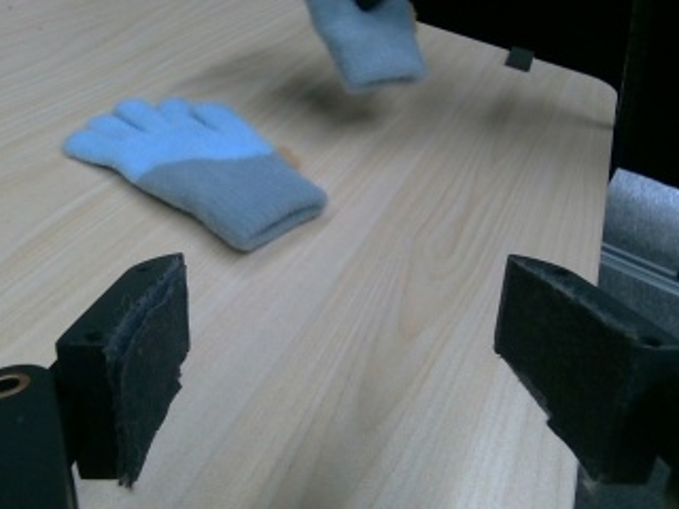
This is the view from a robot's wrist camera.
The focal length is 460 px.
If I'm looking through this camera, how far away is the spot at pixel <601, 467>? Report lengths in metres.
0.075m.

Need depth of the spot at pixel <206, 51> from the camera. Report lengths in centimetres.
33.6cm.

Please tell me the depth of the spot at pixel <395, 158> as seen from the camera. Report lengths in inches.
10.9in.

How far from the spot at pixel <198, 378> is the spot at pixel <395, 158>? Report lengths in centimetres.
17.8cm.

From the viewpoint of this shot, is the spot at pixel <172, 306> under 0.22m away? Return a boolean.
True

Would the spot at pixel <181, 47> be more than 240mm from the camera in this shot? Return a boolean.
True

